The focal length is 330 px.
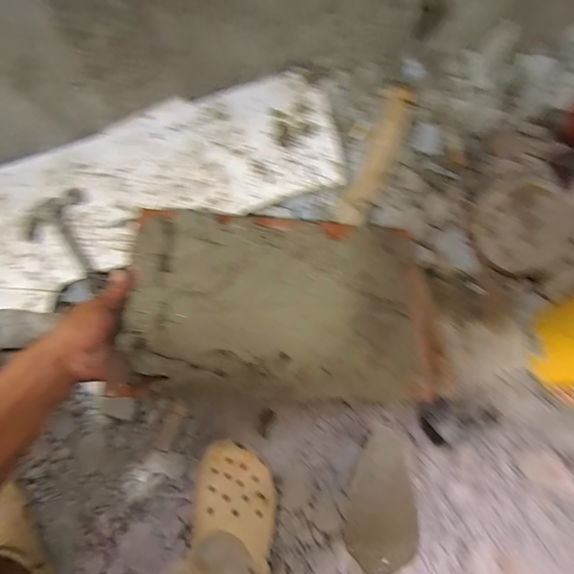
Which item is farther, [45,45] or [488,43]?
[488,43]

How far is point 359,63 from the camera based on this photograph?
0.523 m

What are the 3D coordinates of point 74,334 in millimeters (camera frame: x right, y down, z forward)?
(-220, 49, 345)

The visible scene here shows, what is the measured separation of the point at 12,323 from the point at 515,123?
0.907m

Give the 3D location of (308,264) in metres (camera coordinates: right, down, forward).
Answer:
(0.029, -0.030, 0.457)

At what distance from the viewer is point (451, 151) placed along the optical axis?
56.6cm

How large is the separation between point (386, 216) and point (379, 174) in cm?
6.9

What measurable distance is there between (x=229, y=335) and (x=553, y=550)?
0.535 metres

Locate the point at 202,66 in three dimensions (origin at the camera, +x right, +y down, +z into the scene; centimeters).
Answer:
(-12.4, -32.2, 48.7)

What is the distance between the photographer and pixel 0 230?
0.524m

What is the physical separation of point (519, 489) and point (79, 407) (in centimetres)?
67.7

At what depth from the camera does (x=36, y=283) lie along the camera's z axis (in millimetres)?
510

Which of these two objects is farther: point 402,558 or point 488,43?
point 488,43

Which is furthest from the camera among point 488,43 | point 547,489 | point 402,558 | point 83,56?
point 488,43

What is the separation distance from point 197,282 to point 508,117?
619 millimetres

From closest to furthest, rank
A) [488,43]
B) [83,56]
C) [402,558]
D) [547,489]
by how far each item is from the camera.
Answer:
[402,558] → [83,56] → [547,489] → [488,43]

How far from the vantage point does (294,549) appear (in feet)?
1.576

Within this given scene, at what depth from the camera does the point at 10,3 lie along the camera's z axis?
35.7 cm

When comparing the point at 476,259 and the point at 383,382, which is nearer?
the point at 383,382

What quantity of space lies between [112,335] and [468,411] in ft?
1.513

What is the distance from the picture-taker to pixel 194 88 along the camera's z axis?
514 mm

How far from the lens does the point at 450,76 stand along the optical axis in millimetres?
581

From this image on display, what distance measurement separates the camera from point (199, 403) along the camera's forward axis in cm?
51.2
